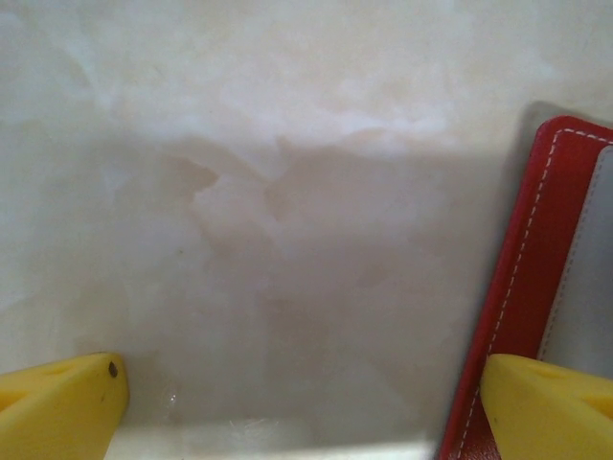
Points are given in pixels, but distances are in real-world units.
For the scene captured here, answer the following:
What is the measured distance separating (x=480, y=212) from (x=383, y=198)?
0.026m

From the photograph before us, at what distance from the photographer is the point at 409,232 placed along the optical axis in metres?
0.095

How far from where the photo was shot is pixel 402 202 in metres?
0.094

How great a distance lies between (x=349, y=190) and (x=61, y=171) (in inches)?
2.68

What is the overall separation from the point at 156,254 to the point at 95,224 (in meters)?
0.016

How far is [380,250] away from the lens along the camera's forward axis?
0.095 metres

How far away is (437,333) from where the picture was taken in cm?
9.8

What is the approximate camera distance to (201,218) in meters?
0.091

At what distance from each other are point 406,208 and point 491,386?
47 millimetres

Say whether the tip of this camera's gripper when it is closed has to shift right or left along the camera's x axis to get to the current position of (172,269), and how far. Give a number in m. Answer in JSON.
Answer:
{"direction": "left", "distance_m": 0.032}

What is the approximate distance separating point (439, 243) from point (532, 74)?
48mm

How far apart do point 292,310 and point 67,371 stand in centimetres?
5.0

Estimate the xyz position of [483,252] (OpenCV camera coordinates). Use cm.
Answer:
(4.7, 0.5, 9.7)

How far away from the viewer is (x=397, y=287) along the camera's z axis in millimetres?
96

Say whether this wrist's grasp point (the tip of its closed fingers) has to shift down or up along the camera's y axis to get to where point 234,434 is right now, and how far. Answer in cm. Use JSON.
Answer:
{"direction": "down", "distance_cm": 1.8}

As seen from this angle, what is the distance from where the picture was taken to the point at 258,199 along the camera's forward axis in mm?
91

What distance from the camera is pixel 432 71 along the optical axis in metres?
0.091

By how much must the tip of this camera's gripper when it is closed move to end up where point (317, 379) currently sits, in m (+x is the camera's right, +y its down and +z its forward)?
(0.004, 0.004, 0.003)

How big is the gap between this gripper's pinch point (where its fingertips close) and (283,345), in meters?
0.008

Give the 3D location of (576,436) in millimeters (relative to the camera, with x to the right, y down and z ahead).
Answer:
(47, 34, 63)

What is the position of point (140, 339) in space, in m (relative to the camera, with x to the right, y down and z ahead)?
(-0.040, 0.026, 0.093)

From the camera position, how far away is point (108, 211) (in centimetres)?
8.9
